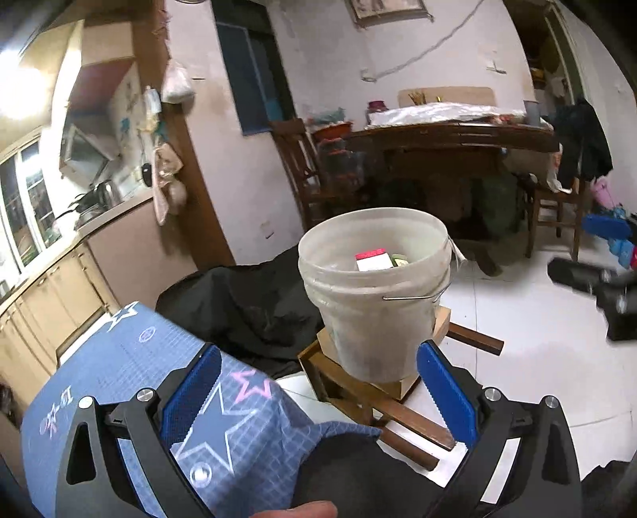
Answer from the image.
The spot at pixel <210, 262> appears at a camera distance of 120 cm.
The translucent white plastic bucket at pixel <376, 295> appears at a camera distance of 29 cm.
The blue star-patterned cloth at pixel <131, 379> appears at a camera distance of 27 cm.
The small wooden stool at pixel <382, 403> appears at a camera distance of 46 cm.
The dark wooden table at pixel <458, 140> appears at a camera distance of 59 cm.
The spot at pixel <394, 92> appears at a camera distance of 141 cm.
